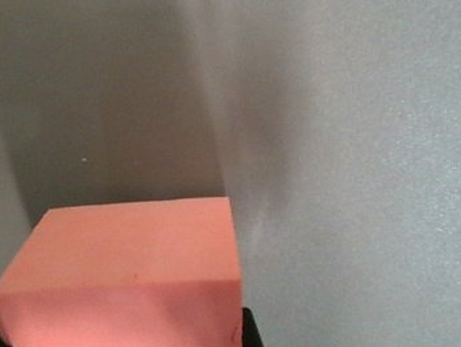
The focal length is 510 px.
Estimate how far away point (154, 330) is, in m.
0.123
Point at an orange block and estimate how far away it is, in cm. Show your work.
Pixel: (116, 302)
Edges: (10, 343), (240, 328)
Apparent size = √((240 − 10)² + (343 − 328)²) = 230 px
Physical size ≈ 5.8 cm
Depth = focal length × physical size ÷ apparent size = 510 × 5.8 ÷ 230 = 12.9 cm
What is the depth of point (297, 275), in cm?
18.1
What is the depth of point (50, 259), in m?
0.137
